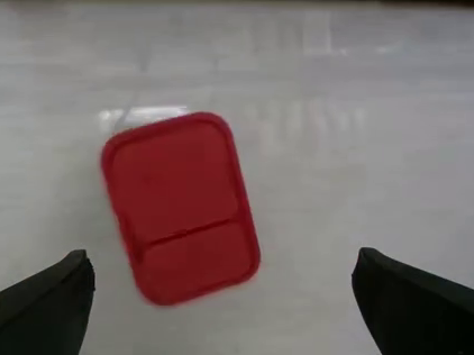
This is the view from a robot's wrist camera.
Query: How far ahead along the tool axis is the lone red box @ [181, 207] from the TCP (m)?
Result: Around 0.022 meters to go.
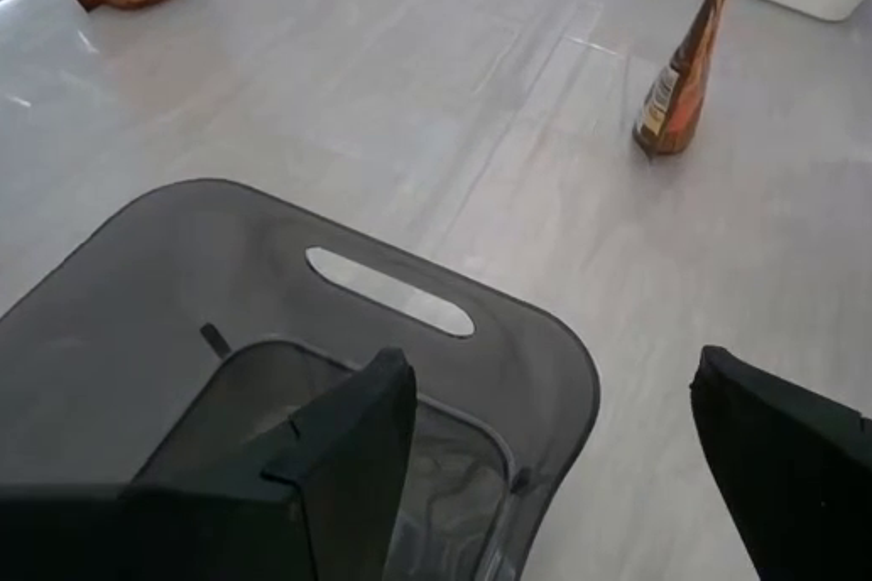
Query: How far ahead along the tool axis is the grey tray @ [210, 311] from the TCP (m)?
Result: Around 0.076 meters to go.
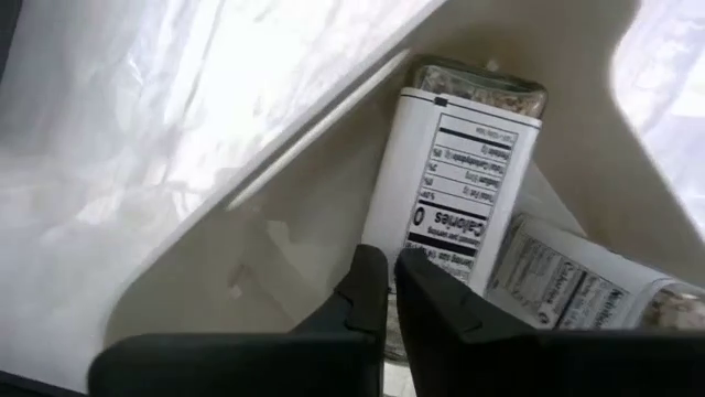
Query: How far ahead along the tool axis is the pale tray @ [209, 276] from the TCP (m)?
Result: Around 0.033 meters to go.
